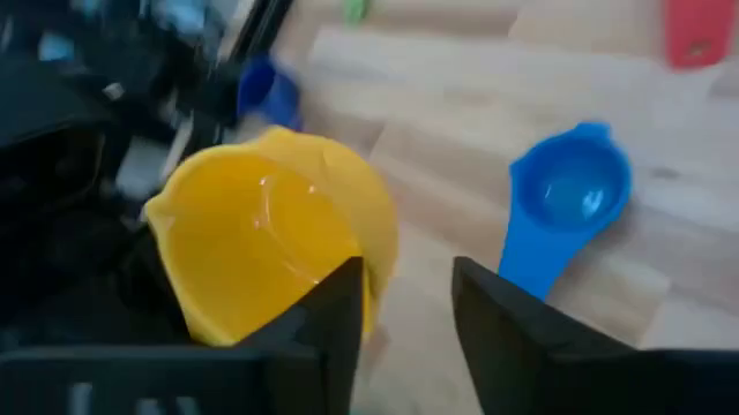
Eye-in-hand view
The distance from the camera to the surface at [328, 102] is 17.6 in.
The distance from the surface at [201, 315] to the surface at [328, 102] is 14.1 in.
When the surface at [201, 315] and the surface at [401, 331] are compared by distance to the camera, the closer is the surface at [201, 315].
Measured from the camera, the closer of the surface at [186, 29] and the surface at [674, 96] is the surface at [674, 96].
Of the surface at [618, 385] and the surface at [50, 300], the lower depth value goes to the surface at [618, 385].
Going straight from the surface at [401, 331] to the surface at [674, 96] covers 10.0 in.
